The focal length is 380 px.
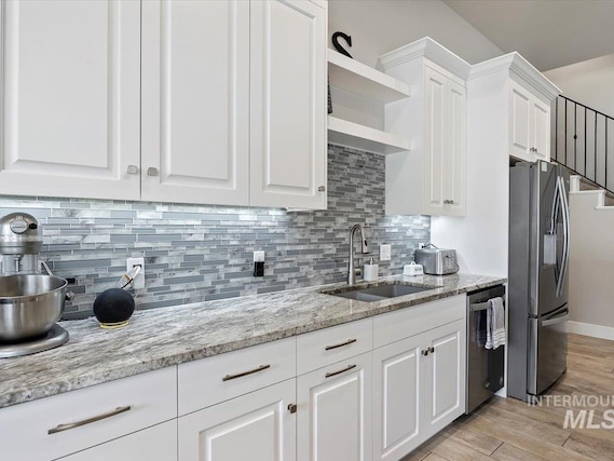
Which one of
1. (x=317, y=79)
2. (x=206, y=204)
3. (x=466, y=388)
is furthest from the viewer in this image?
(x=466, y=388)

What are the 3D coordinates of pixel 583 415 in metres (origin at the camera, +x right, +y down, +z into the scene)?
(1.88, 1.26, 2.57)

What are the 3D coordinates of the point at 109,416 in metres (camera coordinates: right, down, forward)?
(-0.51, 0.48, 1.00)

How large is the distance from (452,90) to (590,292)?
131 inches

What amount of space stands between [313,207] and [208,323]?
77cm

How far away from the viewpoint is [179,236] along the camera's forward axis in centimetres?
176

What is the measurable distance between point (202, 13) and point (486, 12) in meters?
3.15

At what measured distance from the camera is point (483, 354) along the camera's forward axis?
2.58 meters

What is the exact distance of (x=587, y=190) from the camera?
4.82 metres

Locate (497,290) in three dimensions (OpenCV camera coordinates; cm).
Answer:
(137, 43, 273)

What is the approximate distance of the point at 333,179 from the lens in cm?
246

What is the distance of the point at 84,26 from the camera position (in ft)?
4.00

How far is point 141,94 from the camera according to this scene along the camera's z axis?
4.39 feet

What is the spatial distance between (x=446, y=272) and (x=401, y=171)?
0.85 metres

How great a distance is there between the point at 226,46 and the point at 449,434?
2439 millimetres

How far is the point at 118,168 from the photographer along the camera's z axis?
1.30m

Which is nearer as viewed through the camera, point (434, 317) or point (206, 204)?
point (206, 204)

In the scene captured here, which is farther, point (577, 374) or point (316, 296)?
point (577, 374)

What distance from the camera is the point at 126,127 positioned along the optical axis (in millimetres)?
1303

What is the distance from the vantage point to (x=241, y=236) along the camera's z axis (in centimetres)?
199

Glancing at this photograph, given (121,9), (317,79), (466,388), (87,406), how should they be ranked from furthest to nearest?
(466,388), (317,79), (121,9), (87,406)

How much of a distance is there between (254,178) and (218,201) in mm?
196

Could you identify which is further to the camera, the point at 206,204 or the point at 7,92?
the point at 206,204
